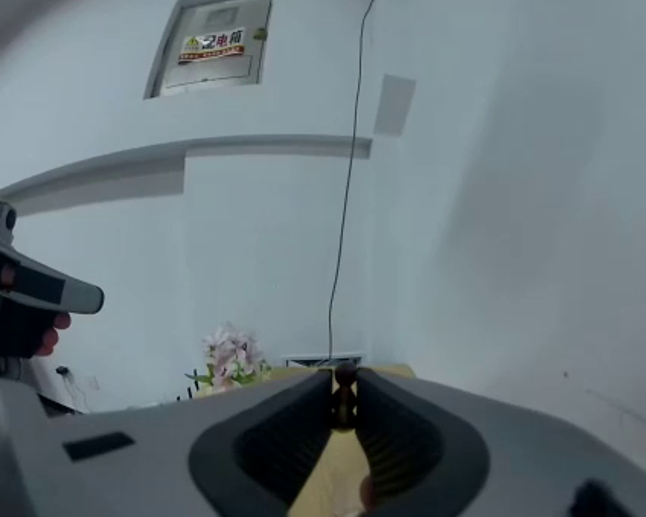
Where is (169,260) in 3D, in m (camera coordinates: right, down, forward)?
(-0.644, 0.007, 0.883)

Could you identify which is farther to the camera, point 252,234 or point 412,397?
point 252,234

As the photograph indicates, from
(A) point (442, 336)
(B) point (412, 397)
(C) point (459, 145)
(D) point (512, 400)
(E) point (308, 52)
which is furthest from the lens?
(E) point (308, 52)

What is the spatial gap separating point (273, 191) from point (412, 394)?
77.0 centimetres

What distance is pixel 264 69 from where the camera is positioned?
0.662m

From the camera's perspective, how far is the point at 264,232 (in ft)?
2.567

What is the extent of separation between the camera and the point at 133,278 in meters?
0.889

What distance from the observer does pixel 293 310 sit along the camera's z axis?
2.698ft

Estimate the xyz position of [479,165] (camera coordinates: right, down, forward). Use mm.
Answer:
(290, -176, 358)

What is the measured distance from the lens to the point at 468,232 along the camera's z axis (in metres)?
0.406

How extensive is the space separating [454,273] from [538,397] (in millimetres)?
291

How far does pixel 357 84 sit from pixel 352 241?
21.75 inches

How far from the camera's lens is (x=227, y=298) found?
0.808 meters

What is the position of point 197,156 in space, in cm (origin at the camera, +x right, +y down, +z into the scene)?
(-45.2, -36.1, 73.6)

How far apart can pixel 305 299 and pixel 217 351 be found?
396 millimetres

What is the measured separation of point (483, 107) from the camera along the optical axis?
12.66 inches

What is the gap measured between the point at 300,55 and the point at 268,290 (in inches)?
33.32

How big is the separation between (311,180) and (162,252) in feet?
2.273

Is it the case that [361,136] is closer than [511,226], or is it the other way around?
[511,226]

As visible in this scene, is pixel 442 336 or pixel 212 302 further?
pixel 212 302

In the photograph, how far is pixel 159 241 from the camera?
873mm

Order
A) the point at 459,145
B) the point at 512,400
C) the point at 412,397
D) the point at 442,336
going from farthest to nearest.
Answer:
the point at 442,336
the point at 459,145
the point at 512,400
the point at 412,397

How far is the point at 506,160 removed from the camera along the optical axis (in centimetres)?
29.0
